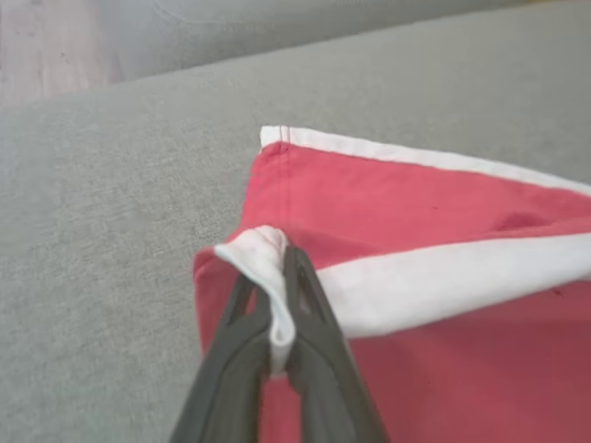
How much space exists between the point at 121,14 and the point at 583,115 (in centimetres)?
55.9

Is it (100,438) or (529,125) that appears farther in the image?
(529,125)

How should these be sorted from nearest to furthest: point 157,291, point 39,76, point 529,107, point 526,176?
point 157,291
point 526,176
point 529,107
point 39,76

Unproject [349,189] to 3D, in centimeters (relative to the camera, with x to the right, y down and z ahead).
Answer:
(3.0, -1.8, 24.1)

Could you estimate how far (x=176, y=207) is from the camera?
0.23 meters

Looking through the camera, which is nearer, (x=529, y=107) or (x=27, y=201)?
(x=27, y=201)

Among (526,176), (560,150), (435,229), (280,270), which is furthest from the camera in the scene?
(560,150)

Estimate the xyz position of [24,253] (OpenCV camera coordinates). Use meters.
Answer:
(-0.137, 0.016, 0.206)

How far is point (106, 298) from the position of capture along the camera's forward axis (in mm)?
193

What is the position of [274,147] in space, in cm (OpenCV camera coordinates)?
(-1.3, -4.5, 25.7)

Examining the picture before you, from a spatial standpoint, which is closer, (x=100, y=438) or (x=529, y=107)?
(x=100, y=438)

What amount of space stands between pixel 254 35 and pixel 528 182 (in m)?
0.34

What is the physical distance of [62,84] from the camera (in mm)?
920

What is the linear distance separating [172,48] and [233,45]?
0.229ft

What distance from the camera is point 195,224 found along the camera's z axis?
0.729 feet

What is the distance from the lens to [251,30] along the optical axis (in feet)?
1.55

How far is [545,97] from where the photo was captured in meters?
0.31

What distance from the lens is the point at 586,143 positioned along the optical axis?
283 mm

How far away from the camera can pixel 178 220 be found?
0.22 meters

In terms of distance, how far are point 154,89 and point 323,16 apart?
10.76 inches

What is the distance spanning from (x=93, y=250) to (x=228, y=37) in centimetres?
34.2

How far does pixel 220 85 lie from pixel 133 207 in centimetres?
13.1

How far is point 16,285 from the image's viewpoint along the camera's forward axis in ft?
0.64
